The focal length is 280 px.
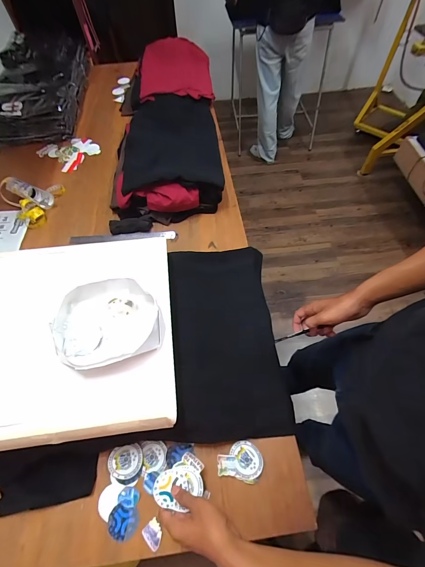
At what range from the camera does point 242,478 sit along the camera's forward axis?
549 mm

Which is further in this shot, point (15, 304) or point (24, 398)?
point (15, 304)

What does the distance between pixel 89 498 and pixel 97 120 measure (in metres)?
1.288

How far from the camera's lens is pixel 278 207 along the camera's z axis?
204.2cm

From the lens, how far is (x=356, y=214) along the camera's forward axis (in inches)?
80.26

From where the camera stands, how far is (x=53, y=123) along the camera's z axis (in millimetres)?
1080

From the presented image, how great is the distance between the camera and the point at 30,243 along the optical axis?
2.933 feet

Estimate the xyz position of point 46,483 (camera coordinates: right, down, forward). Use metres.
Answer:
(-0.318, 0.383, 0.543)

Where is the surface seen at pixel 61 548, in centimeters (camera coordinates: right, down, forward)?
(-26.9, 47.2, 50.5)

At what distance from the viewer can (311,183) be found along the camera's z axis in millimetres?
2169

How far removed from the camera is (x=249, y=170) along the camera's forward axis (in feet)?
7.377

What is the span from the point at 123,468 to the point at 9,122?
122.4cm

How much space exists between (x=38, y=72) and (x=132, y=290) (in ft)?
4.293

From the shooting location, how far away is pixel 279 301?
164.4cm

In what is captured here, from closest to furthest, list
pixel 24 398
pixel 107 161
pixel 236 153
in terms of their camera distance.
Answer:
pixel 24 398 → pixel 107 161 → pixel 236 153

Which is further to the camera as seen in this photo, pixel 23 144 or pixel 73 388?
pixel 23 144

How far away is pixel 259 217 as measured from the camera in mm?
1985

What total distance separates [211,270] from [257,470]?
0.461 meters

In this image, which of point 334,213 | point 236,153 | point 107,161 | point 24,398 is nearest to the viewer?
point 24,398

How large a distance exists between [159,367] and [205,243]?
1.546 ft

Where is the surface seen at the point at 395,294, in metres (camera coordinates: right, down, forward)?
(0.318, 0.018, 0.494)

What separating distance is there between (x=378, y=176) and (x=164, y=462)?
2.510 meters
